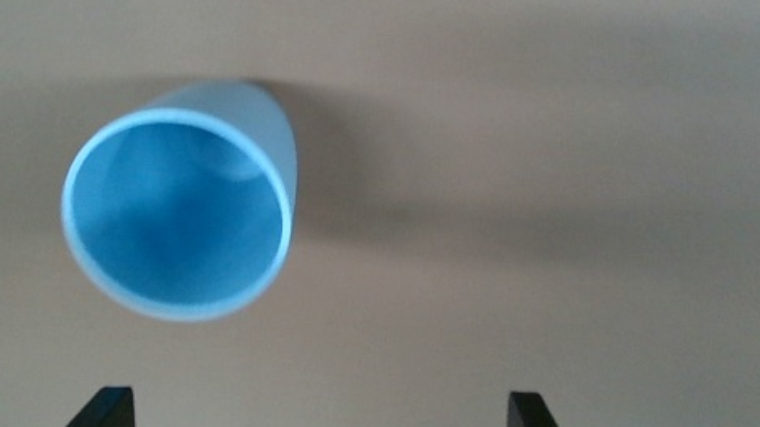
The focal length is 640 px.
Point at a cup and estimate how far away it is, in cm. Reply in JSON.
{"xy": [179, 211], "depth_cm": 28.7}
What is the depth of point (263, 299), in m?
0.35
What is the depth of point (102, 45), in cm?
30.0
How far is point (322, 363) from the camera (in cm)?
35.8
